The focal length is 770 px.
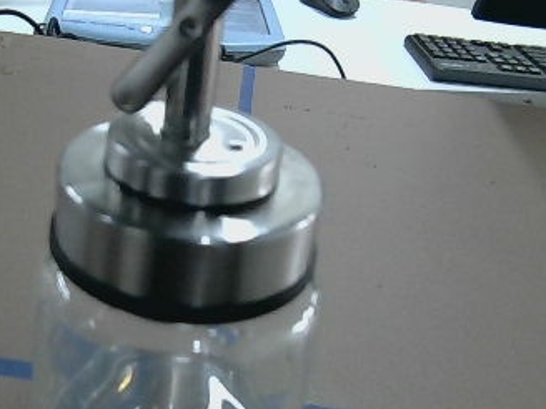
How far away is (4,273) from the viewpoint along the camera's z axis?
0.367 metres

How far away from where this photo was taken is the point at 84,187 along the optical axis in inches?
5.25

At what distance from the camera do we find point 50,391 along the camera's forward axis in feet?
0.488

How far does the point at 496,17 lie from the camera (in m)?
0.769

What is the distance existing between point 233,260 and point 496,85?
3.110ft

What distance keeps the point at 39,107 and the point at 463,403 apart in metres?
0.347

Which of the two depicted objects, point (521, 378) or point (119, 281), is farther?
point (521, 378)

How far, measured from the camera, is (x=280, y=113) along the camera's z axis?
0.592 metres

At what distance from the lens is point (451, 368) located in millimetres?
370

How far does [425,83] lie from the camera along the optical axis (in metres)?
0.997

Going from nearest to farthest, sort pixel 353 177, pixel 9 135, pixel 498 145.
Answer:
1. pixel 9 135
2. pixel 353 177
3. pixel 498 145

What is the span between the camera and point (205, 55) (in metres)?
0.132

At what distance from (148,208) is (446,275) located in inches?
13.03

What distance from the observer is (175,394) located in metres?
0.138

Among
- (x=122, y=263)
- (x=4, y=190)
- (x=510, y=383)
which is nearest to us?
(x=122, y=263)

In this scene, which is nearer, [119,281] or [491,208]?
[119,281]

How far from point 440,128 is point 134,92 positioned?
506mm

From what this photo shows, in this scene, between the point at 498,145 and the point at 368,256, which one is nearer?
the point at 368,256

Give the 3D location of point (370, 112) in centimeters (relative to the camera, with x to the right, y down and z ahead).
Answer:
(7.6, -7.3, 62.3)

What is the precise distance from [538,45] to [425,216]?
0.755 meters

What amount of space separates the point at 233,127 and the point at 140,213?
28mm

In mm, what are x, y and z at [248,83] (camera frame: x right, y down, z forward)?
(-20, -99, 633)

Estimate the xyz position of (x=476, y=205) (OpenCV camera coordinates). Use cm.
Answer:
(13.0, 0.1, 51.6)
